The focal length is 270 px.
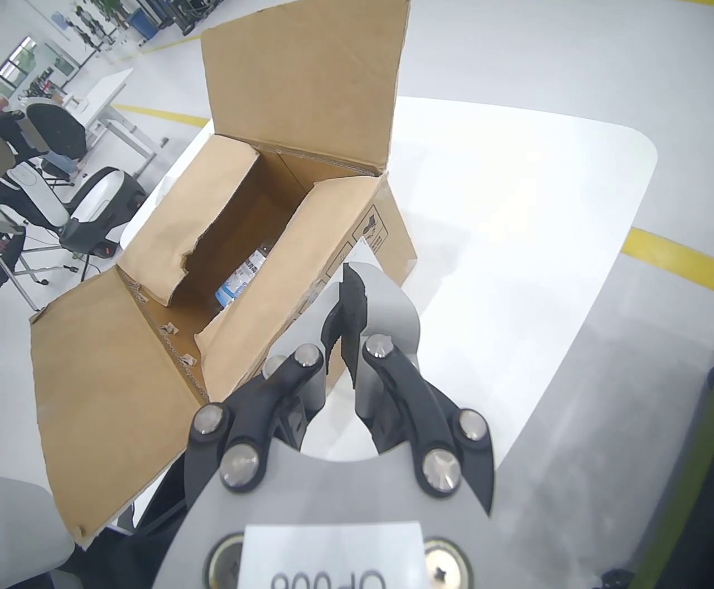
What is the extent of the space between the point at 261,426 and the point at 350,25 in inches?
10.90

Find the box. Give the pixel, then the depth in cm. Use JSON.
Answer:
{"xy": [301, 72], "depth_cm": 25.4}

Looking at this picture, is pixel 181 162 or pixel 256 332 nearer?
pixel 256 332

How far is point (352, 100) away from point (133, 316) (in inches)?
11.86

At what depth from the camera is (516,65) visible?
114.9cm

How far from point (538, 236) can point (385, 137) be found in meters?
0.219

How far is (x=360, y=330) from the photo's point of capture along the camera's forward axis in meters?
0.100

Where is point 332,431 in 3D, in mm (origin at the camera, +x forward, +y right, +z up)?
(322, -14, -175)

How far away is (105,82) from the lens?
1.739m

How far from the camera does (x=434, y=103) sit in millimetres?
434

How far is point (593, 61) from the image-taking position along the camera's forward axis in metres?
0.999

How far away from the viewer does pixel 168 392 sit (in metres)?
0.220

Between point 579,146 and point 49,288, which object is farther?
point 49,288

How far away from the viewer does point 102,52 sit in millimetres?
4253

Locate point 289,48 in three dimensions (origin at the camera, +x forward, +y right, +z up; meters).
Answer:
(0.252, -0.054, 0.236)

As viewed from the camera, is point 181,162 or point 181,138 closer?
point 181,162

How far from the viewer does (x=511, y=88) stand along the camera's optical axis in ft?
3.672

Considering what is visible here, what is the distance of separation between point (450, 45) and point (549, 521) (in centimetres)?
206.4
